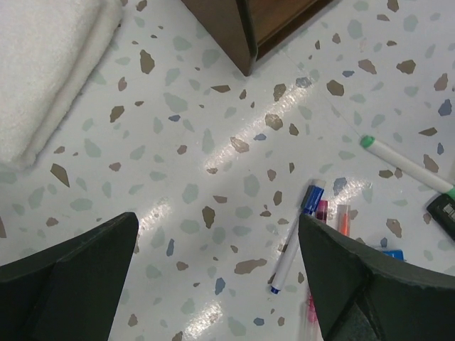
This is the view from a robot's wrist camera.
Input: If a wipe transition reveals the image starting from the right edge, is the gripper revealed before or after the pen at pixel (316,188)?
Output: After
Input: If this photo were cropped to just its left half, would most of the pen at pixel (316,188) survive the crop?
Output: No
